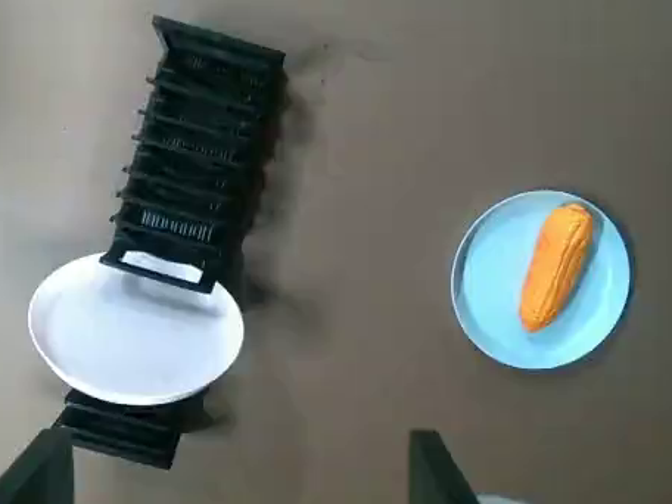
In reality, the blue plate is 18.3 cm wide.
The camera's distance to the black rack at (207, 137) comes out to 54.7 cm.
